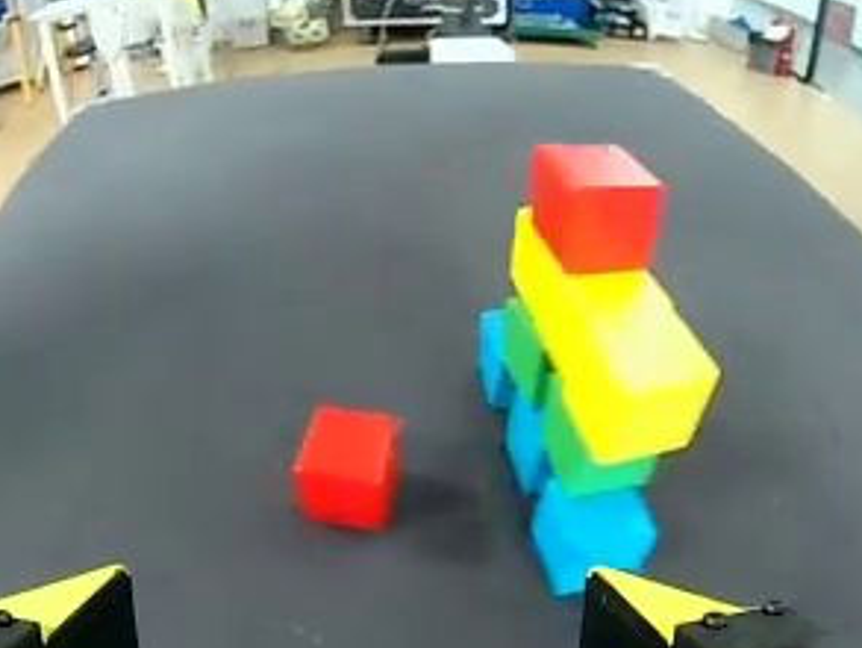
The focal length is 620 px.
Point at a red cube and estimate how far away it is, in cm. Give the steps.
Location: (351, 446)
Edge pixels: (338, 526), (355, 409)
Size in pixels = √((355 − 338)² + (526 − 409)²) = 118 px
Physical size ≈ 4.2 cm
Depth = focal length × physical size / size in pixels = 620 × 4.2 / 118 = 22.1 cm
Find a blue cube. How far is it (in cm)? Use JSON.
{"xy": [495, 378], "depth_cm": 24.9}
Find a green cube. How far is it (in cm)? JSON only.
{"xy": [581, 475], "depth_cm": 17.9}
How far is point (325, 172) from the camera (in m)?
0.432
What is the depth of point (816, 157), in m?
2.300
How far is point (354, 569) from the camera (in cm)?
20.6
